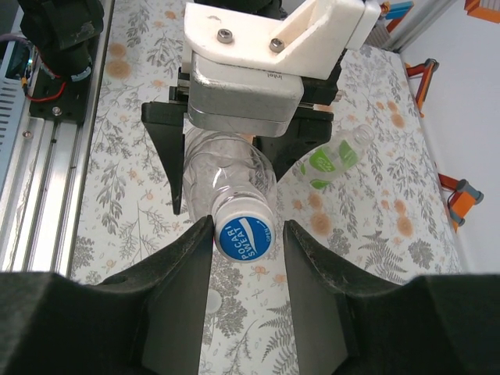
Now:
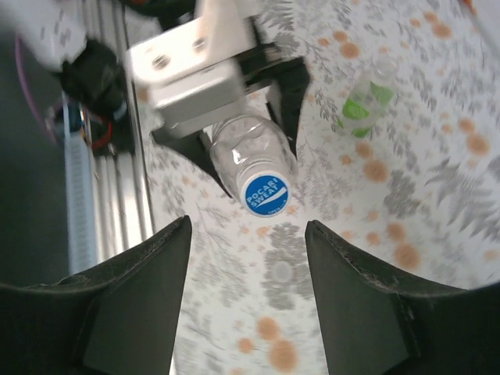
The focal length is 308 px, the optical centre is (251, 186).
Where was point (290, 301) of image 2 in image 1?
[209, 335]
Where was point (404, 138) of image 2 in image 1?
[350, 201]
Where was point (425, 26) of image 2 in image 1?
[386, 112]
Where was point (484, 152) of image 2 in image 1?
[408, 234]
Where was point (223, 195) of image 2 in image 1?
[169, 203]
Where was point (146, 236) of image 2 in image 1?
[67, 224]
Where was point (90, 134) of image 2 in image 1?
[33, 85]
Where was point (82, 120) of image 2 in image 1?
[29, 66]
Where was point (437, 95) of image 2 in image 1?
[384, 173]
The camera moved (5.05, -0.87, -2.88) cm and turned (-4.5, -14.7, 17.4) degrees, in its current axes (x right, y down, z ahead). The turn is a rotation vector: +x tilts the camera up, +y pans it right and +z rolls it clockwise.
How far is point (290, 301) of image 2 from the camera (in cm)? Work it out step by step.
Same point in image 1: (209, 335)
Lens distortion: small
Corrected for the turn = (209, 335) rotated by (4.5, 14.7, -17.4) degrees = (330, 302)
Disparity in x = 330 - 290 = 40 px
Pixels from centre = 330 - 251 = 79 px
Depth = (focal length · move right - pixels from centre · move ahead) / disparity = (308 · 5.05 - 79 · (-2.88)) / 40 = (1555.4 - (-227.52)) / 40 = 1782.92 / 40 = 44.6 cm
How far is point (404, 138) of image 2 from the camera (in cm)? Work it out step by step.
Same point in image 1: (350, 201)
Lens distortion: small
Corrected for the turn = (350, 201) rotated by (4.5, 14.7, -17.4) degrees = (443, 130)
Disparity in x = 443 - 404 = 39 px
Pixels from centre = 443 - 251 = 192 px
Depth = (focal length · move right - pixels from centre · move ahead) / disparity = (308 · 5.05 - 192 · (-2.88)) / 39 = (1555.4 - (-552.96)) / 39 = 2108.36 / 39 = 54.1 cm
